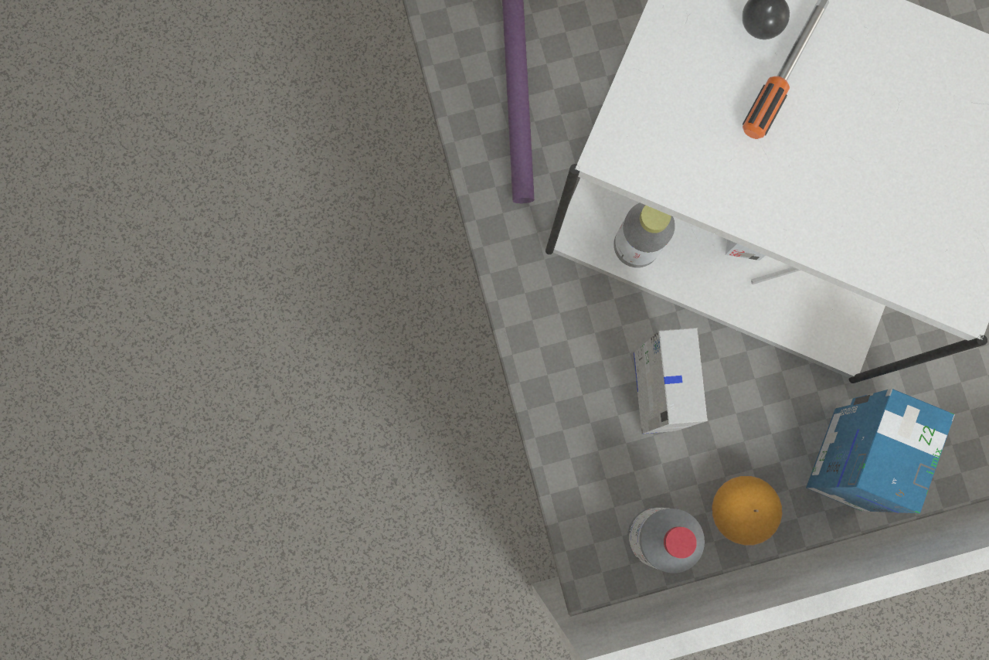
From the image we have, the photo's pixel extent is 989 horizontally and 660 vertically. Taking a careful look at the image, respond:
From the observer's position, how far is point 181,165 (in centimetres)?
200.5

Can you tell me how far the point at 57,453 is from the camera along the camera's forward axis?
1924 millimetres

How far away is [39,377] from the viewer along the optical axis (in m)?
1.943

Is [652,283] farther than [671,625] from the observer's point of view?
Yes

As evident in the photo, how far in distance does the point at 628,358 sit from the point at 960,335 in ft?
1.284

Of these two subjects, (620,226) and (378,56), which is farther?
(378,56)

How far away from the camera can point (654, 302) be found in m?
1.254

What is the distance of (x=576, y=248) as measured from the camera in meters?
1.244

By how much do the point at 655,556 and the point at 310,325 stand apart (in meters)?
1.020

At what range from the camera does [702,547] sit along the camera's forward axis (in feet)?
3.644

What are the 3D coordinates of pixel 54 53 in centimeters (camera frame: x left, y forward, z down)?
(80.8, 203.1, -50.7)

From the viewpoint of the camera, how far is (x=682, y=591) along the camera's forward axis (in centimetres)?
130.1

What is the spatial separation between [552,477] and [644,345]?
0.185 meters

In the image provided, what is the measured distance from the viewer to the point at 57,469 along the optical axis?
192.0 cm

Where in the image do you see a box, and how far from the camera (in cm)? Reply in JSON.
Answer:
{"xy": [881, 452], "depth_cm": 106.9}

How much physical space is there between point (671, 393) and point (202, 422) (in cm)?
111.1

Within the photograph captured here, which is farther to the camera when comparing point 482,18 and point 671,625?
point 482,18

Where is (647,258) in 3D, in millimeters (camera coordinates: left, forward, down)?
(-165, 1194, -77)
